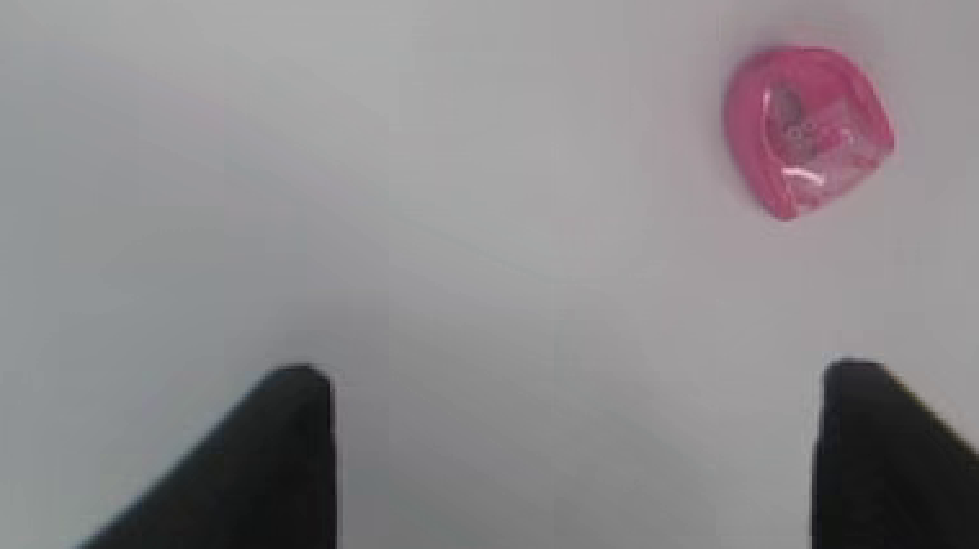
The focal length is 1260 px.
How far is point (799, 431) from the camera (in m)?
0.33
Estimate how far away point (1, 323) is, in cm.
27.8
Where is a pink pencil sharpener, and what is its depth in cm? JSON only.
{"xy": [810, 130], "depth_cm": 31.3}
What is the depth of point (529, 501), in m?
0.31
